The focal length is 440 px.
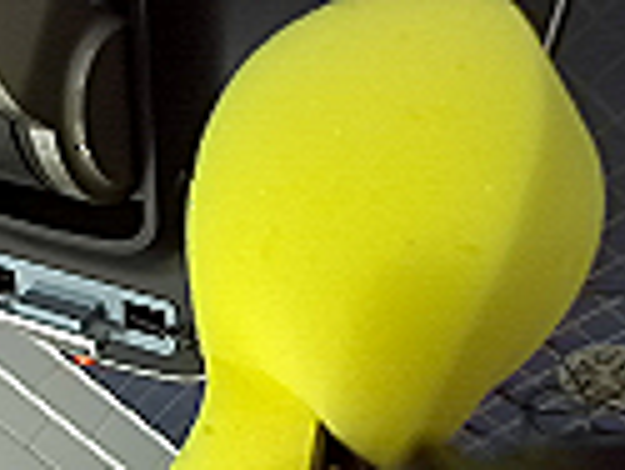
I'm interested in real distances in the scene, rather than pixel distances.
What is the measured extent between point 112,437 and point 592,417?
3.778 ft

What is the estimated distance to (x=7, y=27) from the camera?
190 mm

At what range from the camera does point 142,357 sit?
0.39 m

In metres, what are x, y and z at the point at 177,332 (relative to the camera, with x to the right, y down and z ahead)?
(-0.117, 0.084, 0.370)

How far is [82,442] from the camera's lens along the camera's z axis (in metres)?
1.13

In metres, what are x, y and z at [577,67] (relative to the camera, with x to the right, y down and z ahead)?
(0.295, -0.187, 0.504)

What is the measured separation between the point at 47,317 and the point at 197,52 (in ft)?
0.86

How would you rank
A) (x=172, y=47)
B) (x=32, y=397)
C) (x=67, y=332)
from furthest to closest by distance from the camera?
(x=32, y=397) → (x=67, y=332) → (x=172, y=47)

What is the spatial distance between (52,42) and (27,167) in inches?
2.92

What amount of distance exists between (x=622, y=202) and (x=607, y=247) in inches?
2.59

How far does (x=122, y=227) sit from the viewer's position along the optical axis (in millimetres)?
341

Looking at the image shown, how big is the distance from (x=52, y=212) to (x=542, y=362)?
0.71m

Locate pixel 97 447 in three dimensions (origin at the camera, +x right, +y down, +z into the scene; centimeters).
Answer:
(-58.5, 57.8, 114.6)

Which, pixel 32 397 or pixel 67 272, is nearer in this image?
pixel 67 272

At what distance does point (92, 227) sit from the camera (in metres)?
0.34

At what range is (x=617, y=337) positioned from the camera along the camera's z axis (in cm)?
65.8

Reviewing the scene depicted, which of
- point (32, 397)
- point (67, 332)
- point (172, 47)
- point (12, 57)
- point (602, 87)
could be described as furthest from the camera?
point (32, 397)

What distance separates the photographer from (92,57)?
8.95 inches

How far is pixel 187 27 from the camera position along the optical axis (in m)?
0.27

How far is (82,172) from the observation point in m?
0.25

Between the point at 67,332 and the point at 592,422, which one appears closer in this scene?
the point at 67,332

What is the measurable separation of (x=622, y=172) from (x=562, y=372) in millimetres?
331

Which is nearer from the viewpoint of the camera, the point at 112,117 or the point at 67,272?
the point at 112,117
